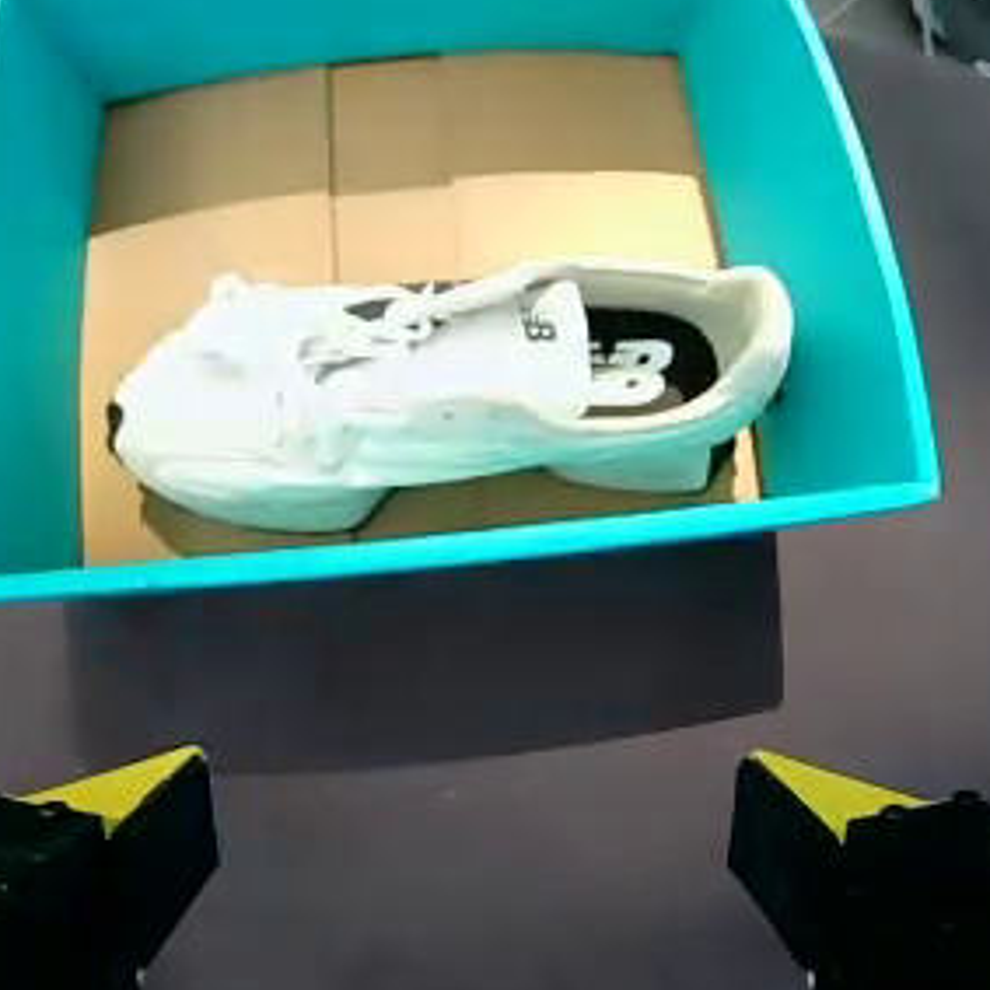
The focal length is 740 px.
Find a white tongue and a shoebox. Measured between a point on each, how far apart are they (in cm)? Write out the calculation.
White tongue: at (515, 351), depth ≈ 25.8 cm
Shoebox: at (421, 82), depth ≈ 37.5 cm
Difference across the image ≈ 19.2 cm
Depth difference = 37.5 - 25.8 = 11.7 cm
Distance = √(difference across the image² + depth difference²) = √(19.2² + 11.7²) = 22.5 cm
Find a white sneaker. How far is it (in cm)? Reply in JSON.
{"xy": [281, 407], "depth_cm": 27.1}
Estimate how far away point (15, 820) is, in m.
0.07
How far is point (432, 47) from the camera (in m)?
0.37
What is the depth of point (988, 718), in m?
0.36
